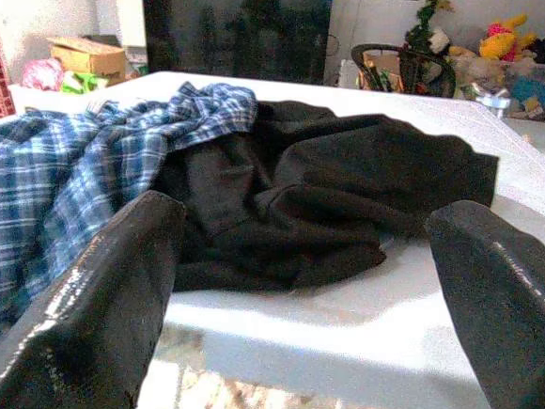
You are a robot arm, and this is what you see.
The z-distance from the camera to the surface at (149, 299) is 7.9 centimetres.
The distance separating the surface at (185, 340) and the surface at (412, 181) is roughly 18.9 centimetres.
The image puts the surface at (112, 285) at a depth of 6.3 centimetres.
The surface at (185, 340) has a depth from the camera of 21.3 centimetres.
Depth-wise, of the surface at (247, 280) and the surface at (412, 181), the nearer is the surface at (247, 280).
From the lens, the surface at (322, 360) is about 20.1 centimetres away.
